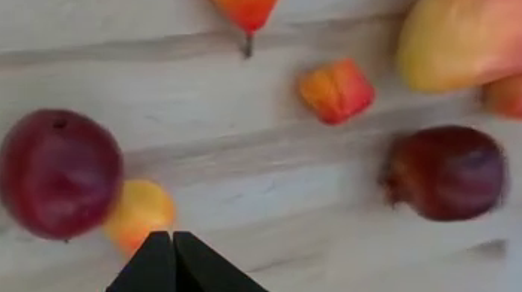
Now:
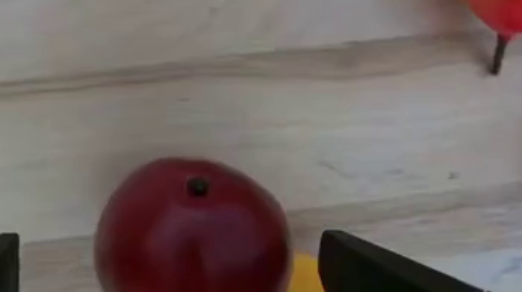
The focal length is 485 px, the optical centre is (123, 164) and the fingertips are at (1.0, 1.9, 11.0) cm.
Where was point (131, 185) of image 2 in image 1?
[15, 127]
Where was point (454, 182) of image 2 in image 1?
[232, 129]
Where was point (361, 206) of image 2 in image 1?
[175, 146]
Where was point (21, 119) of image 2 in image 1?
out of view
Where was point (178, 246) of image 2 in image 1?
[50, 159]
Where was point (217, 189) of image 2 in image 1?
[71, 125]
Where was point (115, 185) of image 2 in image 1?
[6, 131]
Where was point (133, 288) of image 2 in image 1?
[23, 192]
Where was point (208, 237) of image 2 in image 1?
[68, 153]
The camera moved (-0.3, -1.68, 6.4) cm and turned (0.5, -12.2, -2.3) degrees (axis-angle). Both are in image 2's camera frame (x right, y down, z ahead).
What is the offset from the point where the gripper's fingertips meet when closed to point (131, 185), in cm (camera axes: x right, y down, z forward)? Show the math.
Match in image 1: (15, 127)
Lens distortion: small
Without the rotation = (15, 127) rotated by (-0.5, 12.2, 2.3) degrees = (121, 130)
Disparity in y = 130 - 185 = -55 px
Pixels from centre = 130 - 164 = -34 px
Depth = (focal length × move down - pixels from centre × move ahead) / disparity = (485 × (-1.68) - (-34) × 6.4) / (-55) = (-814.8 - (-217.6)) / (-55) = -597.2 / (-55) = 10.9 cm
Right of the camera = (x - centre x) × depth / focal length = (131 - 123) × 10.9 / 485 = 0.2 cm
Down from the camera = (y - centre y) × depth / focal length = (185 - 164) × 10.9 / 485 = 0.5 cm
From the fingertips = (right, down, depth) - fingertips = (0.2, 0.5, 10.9) - (1.0, 1.9, 11.0) = (-0.8, -1.4, -0.1) cm
Would closing now pinch that exact spot? maybe
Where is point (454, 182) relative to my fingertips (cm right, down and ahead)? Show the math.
Match in image 1: (232, 129)
Lens distortion: small
Without the rotation = (232, 129) rotated by (-0.5, 12.2, 2.3) degrees = (349, 138)
Disparity in x = 349 - 454 = -105 px
Pixels from centre = 349 - 123 = 226 px
Depth = (focal length × move right - pixels from centre × move ahead) / disparity = (485 × (-0.3) - 226 × 6.4) / (-105) = (-145.5 - 1446.4) / (-105) = -1591.9 / (-105) = 15.2 cm
Right of the camera = (x - centre x) × depth / focal length = (454 - 123) × 15.2 / 485 = 10.4 cm
Down from the camera = (y - centre y) × depth / focal length = (182 - 164) × 15.2 / 485 = 0.6 cm
From the fingertips = (right, down, depth) - fingertips = (10.4, 0.6, 15.2) - (1.0, 1.9, 11.0) = (9.4, -1.3, 4.2) cm
Would closing now pinch that exact spot? no
